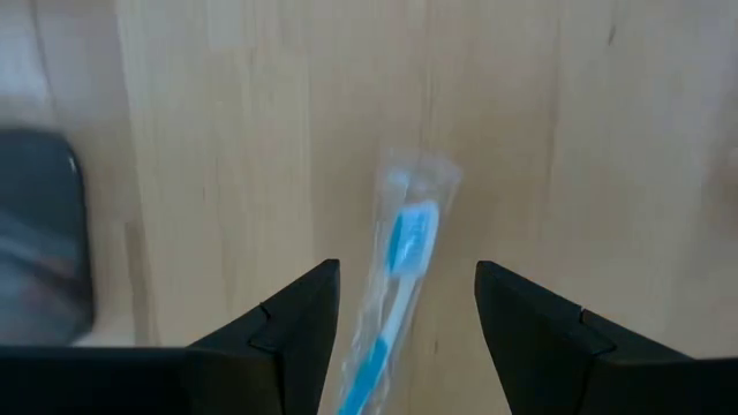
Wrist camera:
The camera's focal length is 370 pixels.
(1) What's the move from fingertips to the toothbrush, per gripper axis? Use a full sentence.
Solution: Relative to the gripper's fingertips, the toothbrush is positioned 0.7 centimetres right, 0.2 centimetres up and 3.8 centimetres forward.
